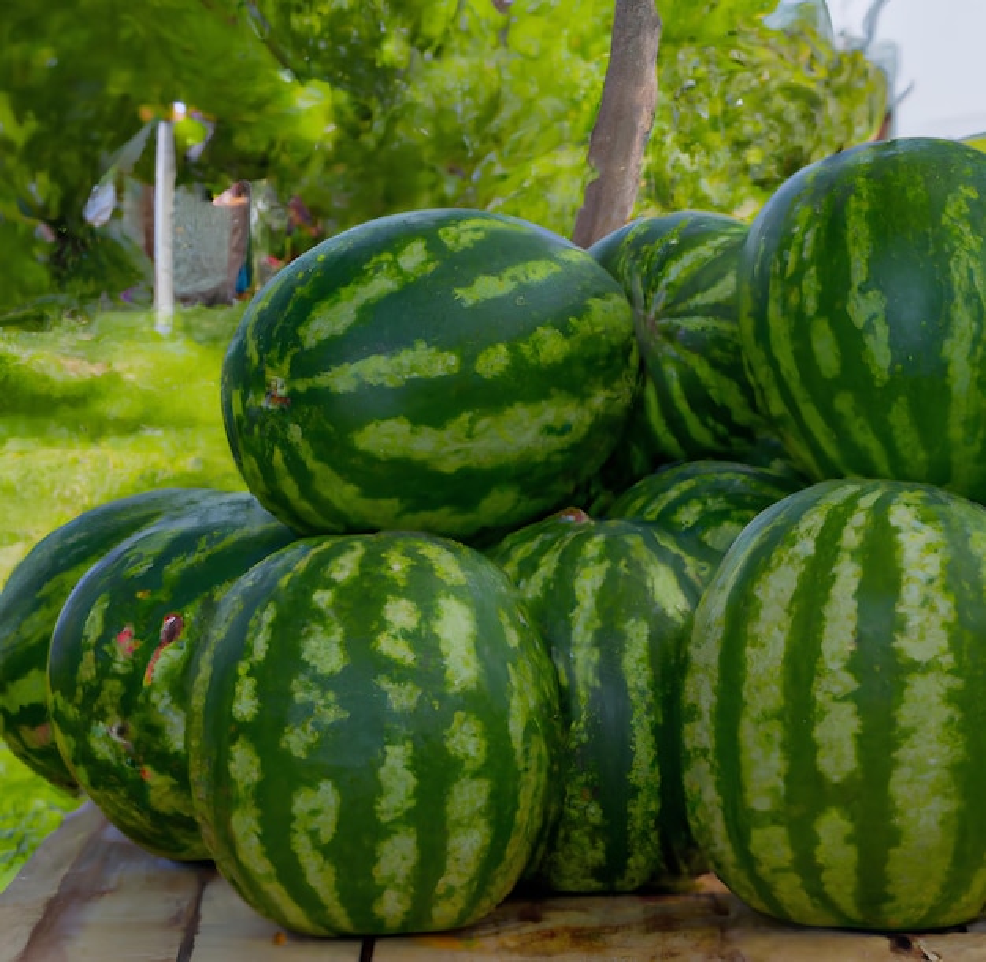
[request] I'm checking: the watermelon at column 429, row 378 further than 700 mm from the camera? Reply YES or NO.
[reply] YES
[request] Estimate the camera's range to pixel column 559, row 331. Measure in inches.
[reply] 52.0 in
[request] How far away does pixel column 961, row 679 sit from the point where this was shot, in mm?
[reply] 1111 mm
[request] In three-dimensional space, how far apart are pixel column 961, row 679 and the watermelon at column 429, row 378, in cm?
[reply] 43.0 cm
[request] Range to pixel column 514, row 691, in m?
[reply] 1.194 m
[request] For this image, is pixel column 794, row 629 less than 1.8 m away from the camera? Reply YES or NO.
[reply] YES
